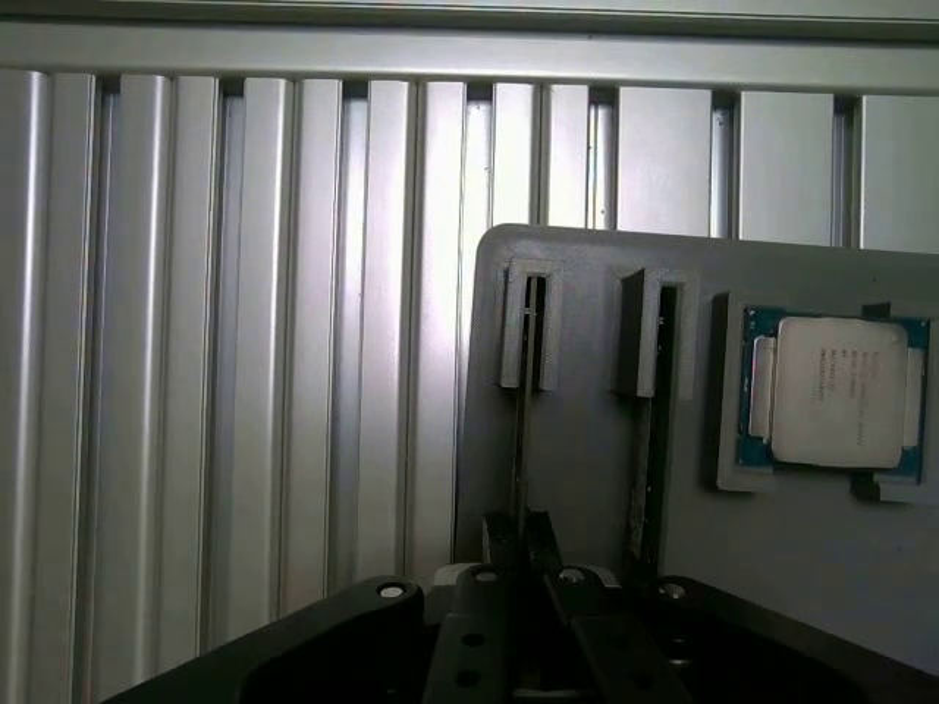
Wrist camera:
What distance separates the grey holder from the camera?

17.6 cm.

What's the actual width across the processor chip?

3.9 cm.

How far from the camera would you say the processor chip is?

16.2 cm.

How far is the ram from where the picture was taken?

16.3 cm.

